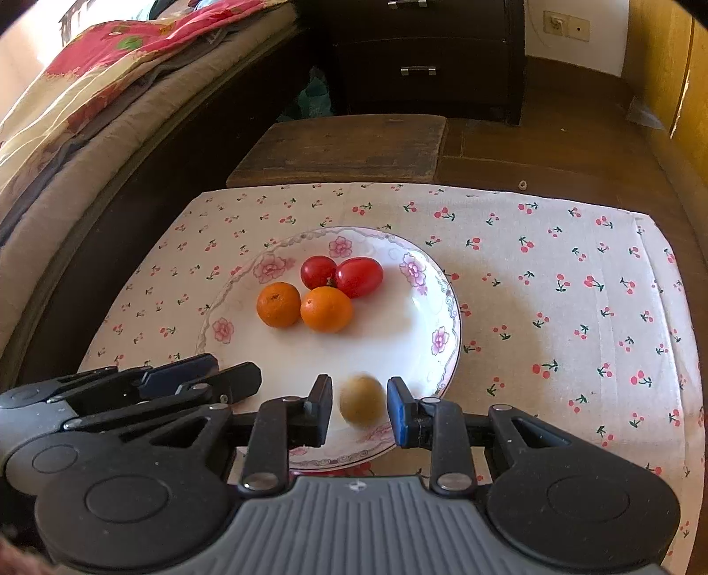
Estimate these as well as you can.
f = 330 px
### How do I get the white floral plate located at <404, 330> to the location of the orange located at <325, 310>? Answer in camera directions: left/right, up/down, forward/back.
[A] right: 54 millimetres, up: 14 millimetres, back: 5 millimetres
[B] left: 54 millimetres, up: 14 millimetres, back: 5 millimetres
[B] left: 54 millimetres, up: 14 millimetres, back: 5 millimetres

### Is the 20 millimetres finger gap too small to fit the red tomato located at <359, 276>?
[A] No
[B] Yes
[B] Yes

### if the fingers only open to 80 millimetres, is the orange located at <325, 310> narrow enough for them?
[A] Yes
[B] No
[A] Yes

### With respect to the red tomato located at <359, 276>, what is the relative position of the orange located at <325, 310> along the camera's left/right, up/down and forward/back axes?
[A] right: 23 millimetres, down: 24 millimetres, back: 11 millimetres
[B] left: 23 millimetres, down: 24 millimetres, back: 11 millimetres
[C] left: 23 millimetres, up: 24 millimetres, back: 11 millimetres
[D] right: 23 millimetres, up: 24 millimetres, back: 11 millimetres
[B] left: 23 millimetres, down: 24 millimetres, back: 11 millimetres

